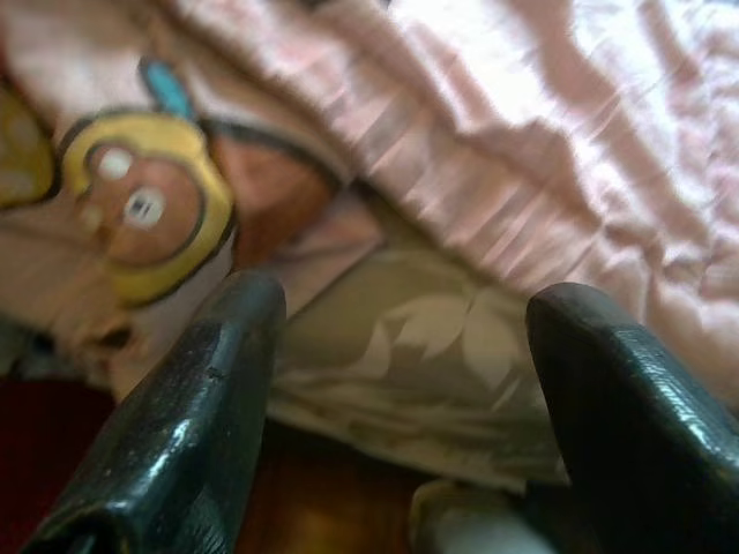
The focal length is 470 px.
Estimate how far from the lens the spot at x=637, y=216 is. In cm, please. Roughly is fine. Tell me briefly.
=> Roughly 24 cm.
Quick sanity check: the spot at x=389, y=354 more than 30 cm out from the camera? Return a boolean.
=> false
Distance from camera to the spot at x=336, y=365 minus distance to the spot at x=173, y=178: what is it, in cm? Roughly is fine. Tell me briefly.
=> 9 cm.
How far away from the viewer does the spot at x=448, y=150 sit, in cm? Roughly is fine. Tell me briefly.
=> The camera is 23 cm from the spot at x=448, y=150.
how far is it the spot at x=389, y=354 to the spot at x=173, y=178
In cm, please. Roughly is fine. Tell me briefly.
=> I get 14 cm.
